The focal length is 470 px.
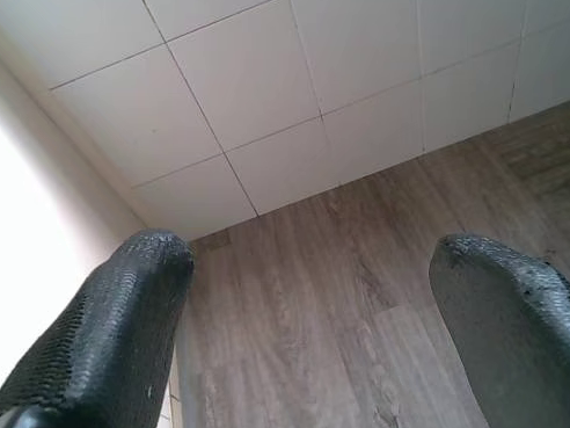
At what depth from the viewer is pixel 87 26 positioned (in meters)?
0.64

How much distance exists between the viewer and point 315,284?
89.7 cm

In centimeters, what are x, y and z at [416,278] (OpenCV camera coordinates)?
(23.7, 11.6, 85.1)

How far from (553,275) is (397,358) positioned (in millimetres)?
758

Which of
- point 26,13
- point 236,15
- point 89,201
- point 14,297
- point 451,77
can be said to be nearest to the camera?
point 14,297

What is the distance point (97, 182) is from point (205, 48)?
0.30 metres

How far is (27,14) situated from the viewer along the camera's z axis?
23.78 inches

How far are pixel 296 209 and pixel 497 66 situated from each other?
1.586 feet

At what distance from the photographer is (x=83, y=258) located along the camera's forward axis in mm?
676

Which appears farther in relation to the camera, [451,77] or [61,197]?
[451,77]

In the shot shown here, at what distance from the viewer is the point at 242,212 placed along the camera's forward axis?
1008 mm

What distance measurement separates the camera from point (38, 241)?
580 millimetres

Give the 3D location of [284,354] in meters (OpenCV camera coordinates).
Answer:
(-0.001, 0.246, 0.835)

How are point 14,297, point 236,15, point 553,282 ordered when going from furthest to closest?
1. point 236,15
2. point 14,297
3. point 553,282

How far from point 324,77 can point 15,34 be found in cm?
46.7

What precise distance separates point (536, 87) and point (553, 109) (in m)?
0.09

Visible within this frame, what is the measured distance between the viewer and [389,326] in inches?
32.04

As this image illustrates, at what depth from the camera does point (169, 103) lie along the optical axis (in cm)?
76.7

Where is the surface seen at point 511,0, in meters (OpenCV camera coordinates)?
(0.382, -0.360, 0.777)

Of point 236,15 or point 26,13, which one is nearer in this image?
point 26,13

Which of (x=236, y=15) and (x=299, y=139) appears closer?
(x=236, y=15)

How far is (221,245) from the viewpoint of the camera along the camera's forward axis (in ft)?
3.33

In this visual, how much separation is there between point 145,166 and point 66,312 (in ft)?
2.69
